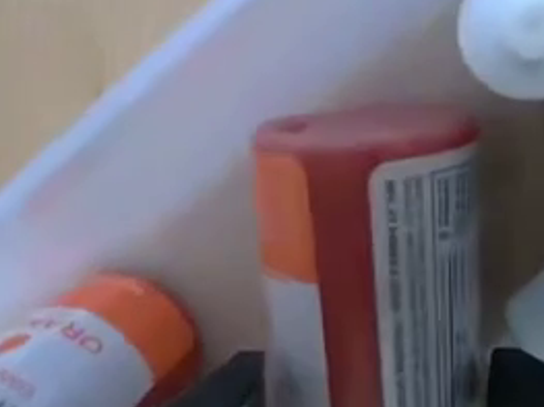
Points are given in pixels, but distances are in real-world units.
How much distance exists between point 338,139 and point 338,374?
34 millimetres

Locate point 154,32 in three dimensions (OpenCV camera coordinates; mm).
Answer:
(-23, -33, 133)

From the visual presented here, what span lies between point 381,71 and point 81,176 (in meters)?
0.068

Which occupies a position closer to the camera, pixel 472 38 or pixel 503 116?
pixel 472 38

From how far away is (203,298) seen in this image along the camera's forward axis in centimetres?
14.4

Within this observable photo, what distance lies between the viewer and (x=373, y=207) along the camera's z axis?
91mm

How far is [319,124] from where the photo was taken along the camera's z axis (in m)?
0.104

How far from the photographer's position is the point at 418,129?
9.2 centimetres

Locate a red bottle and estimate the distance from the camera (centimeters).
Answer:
(375, 337), 9.5 centimeters

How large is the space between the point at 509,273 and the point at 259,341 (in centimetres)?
5.3

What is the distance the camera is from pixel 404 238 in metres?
0.092

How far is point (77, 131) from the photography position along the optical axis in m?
0.144

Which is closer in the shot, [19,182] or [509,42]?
[509,42]

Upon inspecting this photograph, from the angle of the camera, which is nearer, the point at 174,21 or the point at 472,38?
the point at 472,38

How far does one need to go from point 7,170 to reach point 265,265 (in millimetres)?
77

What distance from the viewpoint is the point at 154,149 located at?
0.139 meters

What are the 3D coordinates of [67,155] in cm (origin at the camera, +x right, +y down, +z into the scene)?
(-4.4, -1.0, 14.7)

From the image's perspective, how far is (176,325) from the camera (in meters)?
0.137
